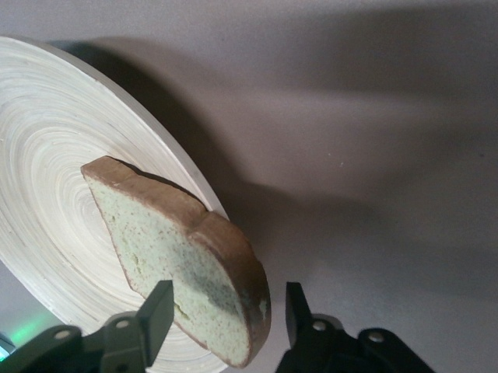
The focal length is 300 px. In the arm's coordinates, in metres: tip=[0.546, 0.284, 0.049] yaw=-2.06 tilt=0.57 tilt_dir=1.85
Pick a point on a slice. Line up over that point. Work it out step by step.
Slice: at (186, 263)
Spot straight below the gripper: (231, 297)
Error right in the image ≈ -0.022 m
Error up in the image ≈ 0.021 m
Image right, in the arm's axes = (cos(yaw), sin(yaw)) = (cos(-2.06), sin(-2.06)) = (-0.470, -0.883)
Image up, in the arm's axes = (-sin(yaw), cos(yaw)) = (0.883, -0.470)
Move = error right * image right + error up * image up = -0.022 * (-0.470, -0.883) + 0.021 * (0.883, -0.470) = (0.029, 0.010) m
Goal = tip + move = (0.546, 0.284) + (0.029, 0.010) = (0.575, 0.294) m
Distance to move = sqrt(0.029^2 + 0.010^2) = 0.031 m
Already lined up (within 0.02 m)? 0.031 >= 0.02, so no
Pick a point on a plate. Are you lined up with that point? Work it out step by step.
Plate: at (47, 171)
Spot straight below the gripper: (231, 297)
Error right in the image ≈ -0.195 m
Error up in the image ≈ 0.022 m
Image right, in the arm's axes = (cos(yaw), sin(yaw)) = (cos(-2.06), sin(-2.06)) = (-0.470, -0.883)
Image up, in the arm's axes = (-sin(yaw), cos(yaw)) = (0.883, -0.470)
Move = error right * image right + error up * image up = -0.195 * (-0.470, -0.883) + 0.022 * (0.883, -0.470) = (0.111, 0.162) m
Goal = tip + move = (0.546, 0.284) + (0.111, 0.162) = (0.657, 0.446) m
Distance to move = sqrt(0.111^2 + 0.162^2) = 0.196 m
Lined up (within 0.02 m)? 0.196 >= 0.02, so no
